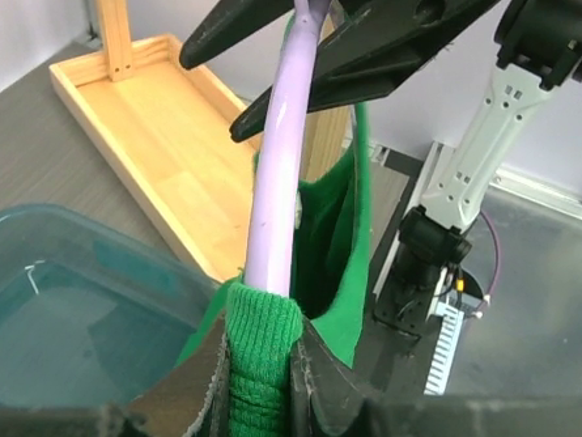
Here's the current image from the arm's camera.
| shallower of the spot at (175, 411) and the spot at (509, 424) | The spot at (509, 424). |
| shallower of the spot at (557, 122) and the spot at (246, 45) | The spot at (557, 122). |
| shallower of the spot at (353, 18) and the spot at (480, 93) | The spot at (353, 18). |
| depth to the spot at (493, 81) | 51.9 cm. |
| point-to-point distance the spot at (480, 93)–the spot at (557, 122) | 12.8 cm. |
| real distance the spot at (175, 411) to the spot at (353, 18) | 13.8 cm. |
